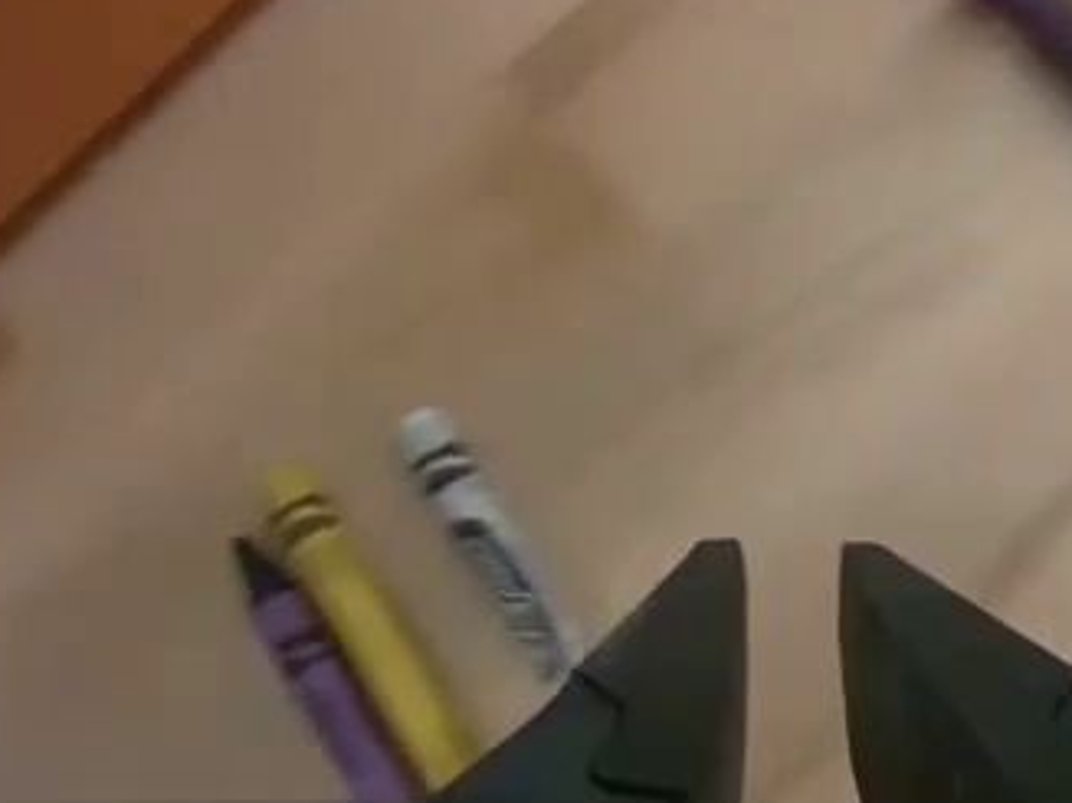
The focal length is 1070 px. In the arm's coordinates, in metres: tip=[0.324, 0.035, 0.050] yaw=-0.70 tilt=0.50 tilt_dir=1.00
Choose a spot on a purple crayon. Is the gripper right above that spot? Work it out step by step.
Purple crayon: pixel (283, 611)
Where the gripper would land: (790, 578)
Gap right in the image ~ -0.081 m
Gap up in the image ~ -0.005 m
Image right, in the arm's axes = (cos(yaw), sin(yaw)) = (cos(-0.70), sin(-0.70)) = (0.765, -0.644)
Image up, in the arm's axes = (-sin(yaw), cos(yaw)) = (0.644, 0.765)
Move = gap right * image right + gap up * image up = -0.081 * (0.765, -0.644) + (-0.005) * (0.644, 0.765) = (-0.065, 0.048) m
Goal = tip + move = (0.324, 0.035) + (-0.065, 0.048) = (0.259, 0.083) m
Distance to move = sqrt((-0.065)**2 + 0.048**2) = 0.081 m
Lined up (within 0.02 m)? 0.081 >= 0.02, so no
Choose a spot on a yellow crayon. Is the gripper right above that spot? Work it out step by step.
Yellow crayon: pixel (401, 683)
Where the gripper would land: (790, 578)
Gap right in the image ~ -0.061 m
Gap up in the image ~ -0.016 m
Image right, in the arm's axes = (cos(yaw), sin(yaw)) = (cos(-0.70), sin(-0.70)) = (0.765, -0.644)
Image up, in the arm's axes = (-sin(yaw), cos(yaw)) = (0.644, 0.765)
Move = gap right * image right + gap up * image up = -0.061 * (0.765, -0.644) + (-0.016) * (0.644, 0.765) = (-0.057, 0.027) m
Goal = tip + move = (0.324, 0.035) + (-0.057, 0.027) = (0.267, 0.062) m
Distance to move = sqrt((-0.057)**2 + 0.027**2) = 0.063 m
Lined up (within 0.02 m)? 0.063 >= 0.02, so no
